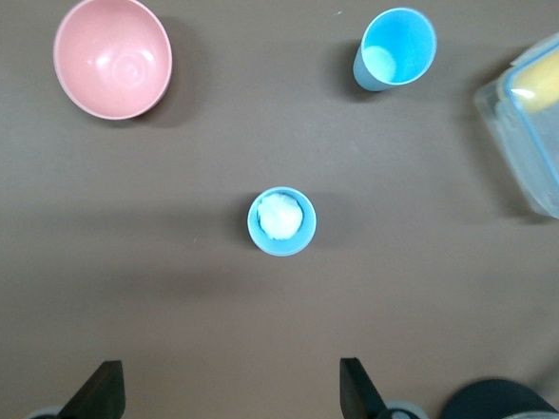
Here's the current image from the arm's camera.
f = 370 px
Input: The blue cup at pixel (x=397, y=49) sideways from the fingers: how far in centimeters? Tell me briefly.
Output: Roughly 18.0 cm to the right.
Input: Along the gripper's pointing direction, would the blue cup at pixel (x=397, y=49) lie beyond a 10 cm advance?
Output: yep
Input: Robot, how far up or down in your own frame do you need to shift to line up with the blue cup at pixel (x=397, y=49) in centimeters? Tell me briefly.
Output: Approximately 23.9 cm up.
